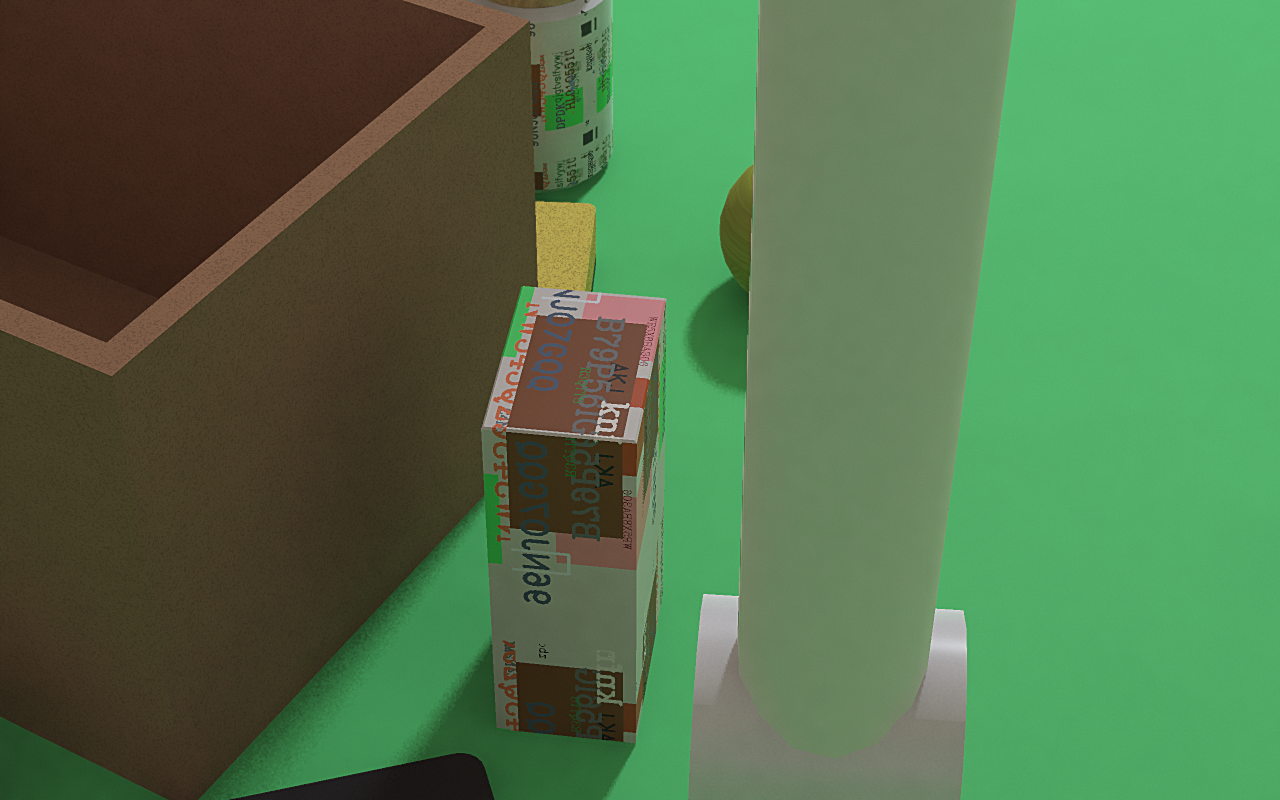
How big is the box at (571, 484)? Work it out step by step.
True size ~ 18.1 cm
Opposite edges: (569, 735), (574, 290)
Apparent size = sqrt((574 - 569)**2 + (735 - 290)**2) = 445 px
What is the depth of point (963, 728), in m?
0.770
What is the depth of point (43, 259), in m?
1.222
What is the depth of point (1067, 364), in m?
1.166
